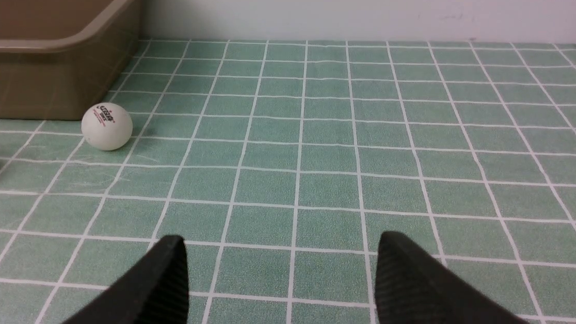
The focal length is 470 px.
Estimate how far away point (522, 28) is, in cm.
54.9
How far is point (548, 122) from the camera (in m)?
0.43
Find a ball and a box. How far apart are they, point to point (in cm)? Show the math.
Ball: at (106, 126), depth ≈ 37.6 cm
Box: at (30, 46), depth ≈ 36.1 cm
Offset in the image plane ≈ 8.1 cm
Depth offset = 37.6 - 36.1 = 1.5 cm
Total distance = sqrt(offset in the image plane^2 + depth offset^2) = sqrt(8.1^2 + 1.5^2) = 8.2 cm
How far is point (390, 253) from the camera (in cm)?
10.5
